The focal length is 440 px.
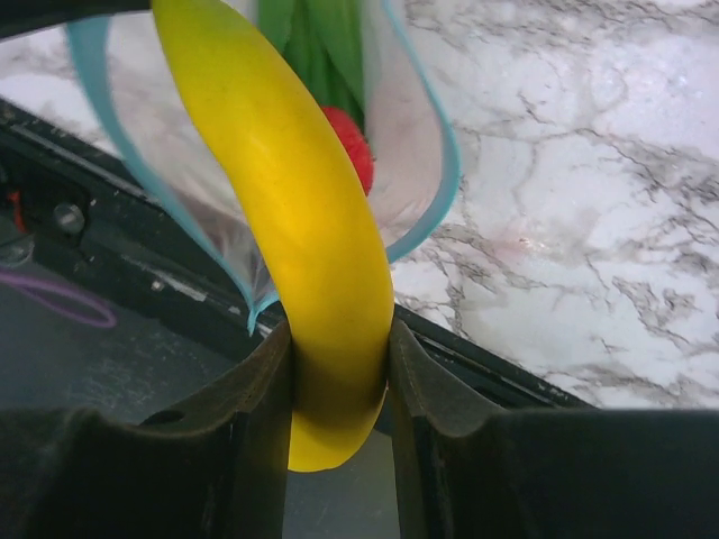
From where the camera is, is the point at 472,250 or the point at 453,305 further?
the point at 453,305

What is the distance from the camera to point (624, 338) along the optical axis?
37.7 cm

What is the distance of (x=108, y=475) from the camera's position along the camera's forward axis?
0.144ft

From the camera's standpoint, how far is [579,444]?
0.032 meters

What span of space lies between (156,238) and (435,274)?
0.856 feet

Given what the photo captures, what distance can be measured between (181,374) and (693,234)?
50.0 centimetres

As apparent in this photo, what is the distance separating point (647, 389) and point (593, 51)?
0.294 meters

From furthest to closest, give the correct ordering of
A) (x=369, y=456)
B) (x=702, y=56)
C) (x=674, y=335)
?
(x=369, y=456) → (x=674, y=335) → (x=702, y=56)

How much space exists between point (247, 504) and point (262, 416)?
0.67 inches

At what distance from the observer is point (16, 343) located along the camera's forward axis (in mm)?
516

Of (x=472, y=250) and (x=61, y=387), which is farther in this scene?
(x=61, y=387)

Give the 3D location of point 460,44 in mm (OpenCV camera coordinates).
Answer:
(67, -155, 299)

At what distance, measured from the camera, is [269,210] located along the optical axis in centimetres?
11.2

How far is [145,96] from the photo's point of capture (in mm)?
354

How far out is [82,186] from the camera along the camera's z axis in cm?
40.3

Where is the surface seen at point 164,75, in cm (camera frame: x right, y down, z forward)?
(-15.6, -15.4, 34.4)

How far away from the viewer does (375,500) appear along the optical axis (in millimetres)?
529

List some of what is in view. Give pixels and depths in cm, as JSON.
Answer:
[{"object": "yellow banana", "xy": [294, 213], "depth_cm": 11.0}]
